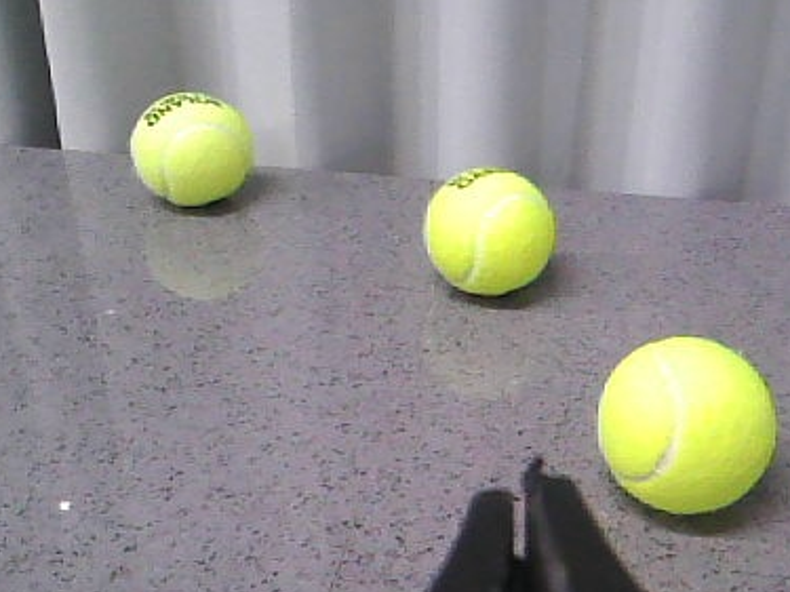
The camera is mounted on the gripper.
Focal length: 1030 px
the tennis ball at (685, 407) width	65 mm
